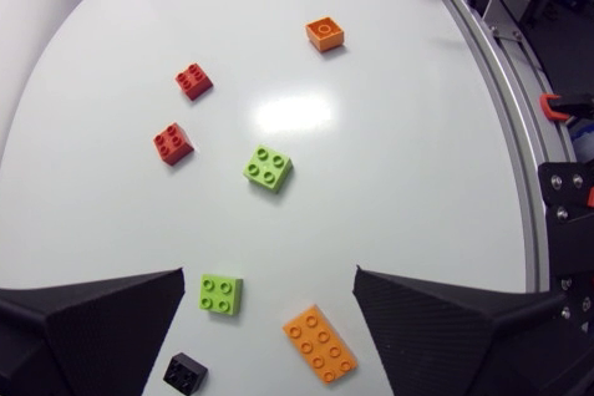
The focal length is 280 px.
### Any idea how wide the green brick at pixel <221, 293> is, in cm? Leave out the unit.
3.4

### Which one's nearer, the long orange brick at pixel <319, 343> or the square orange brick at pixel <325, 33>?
long orange brick

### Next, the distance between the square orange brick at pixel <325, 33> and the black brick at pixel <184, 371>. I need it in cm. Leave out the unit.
36.9

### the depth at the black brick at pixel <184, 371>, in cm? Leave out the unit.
21.9

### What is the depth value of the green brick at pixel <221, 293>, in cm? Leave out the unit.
22.7

